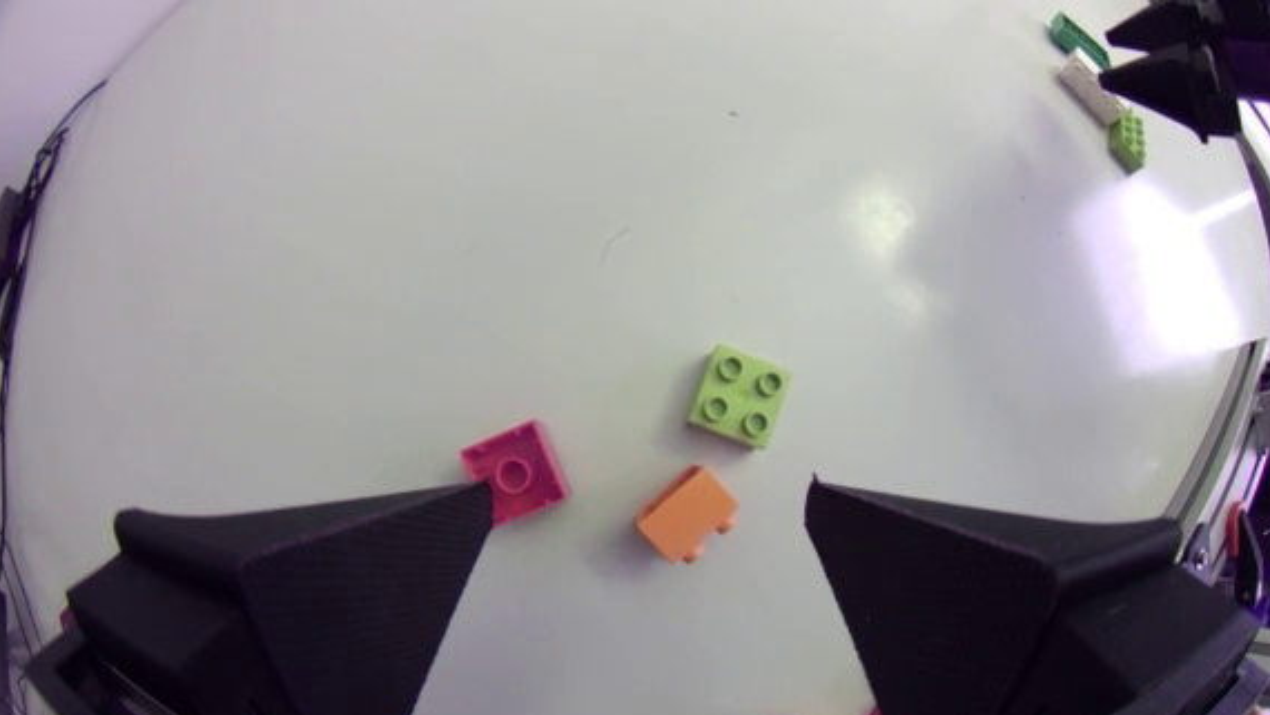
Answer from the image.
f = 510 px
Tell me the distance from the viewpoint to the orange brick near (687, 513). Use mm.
167 millimeters
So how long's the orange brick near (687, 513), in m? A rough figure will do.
0.03 meters
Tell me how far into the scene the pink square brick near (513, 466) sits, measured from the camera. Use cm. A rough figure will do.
18 centimeters
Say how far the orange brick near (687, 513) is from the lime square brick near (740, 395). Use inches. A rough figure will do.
2 inches
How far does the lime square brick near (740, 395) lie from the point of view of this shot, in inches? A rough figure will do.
7 inches
